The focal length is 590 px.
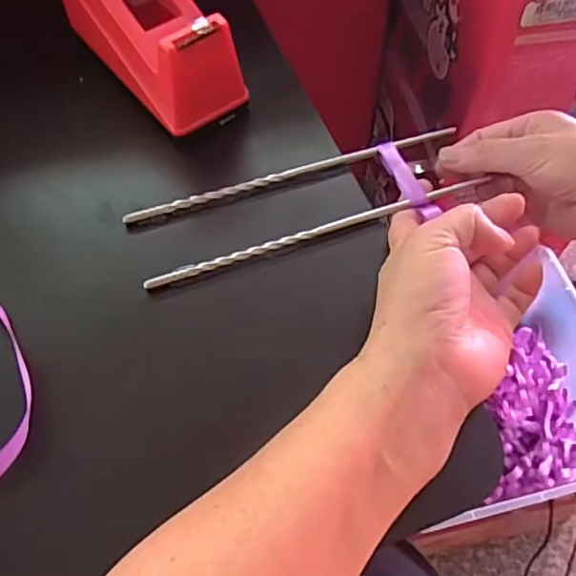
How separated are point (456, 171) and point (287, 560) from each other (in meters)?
0.262

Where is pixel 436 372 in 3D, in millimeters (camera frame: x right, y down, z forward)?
(64, 36, 253)

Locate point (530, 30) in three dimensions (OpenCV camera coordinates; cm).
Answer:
(19.0, -20.1, 46.0)

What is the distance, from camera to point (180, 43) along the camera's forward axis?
34.6 cm

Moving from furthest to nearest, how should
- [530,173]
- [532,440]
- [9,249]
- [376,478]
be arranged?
[532,440]
[9,249]
[530,173]
[376,478]

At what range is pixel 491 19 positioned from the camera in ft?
1.530

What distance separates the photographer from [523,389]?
719mm

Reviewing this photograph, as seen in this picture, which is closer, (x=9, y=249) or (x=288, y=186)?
(x=288, y=186)

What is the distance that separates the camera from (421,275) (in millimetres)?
267

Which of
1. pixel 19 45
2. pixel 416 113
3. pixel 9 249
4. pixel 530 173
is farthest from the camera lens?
pixel 416 113

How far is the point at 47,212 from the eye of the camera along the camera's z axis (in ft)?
1.756

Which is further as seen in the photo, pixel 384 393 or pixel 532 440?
pixel 532 440

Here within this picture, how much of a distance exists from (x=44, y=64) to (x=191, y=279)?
0.287 meters

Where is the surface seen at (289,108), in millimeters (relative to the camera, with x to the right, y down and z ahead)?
(1, -127, 418)

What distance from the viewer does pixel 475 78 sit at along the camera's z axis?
510 mm

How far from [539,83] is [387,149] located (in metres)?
0.211

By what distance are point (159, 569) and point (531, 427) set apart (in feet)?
2.029

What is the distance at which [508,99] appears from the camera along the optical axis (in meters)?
0.514

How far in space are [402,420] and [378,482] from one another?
2.7cm

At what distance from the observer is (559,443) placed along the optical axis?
2.417ft

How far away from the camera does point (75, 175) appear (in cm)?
52.9

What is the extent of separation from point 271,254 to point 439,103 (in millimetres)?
326

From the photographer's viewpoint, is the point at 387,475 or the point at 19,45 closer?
the point at 387,475
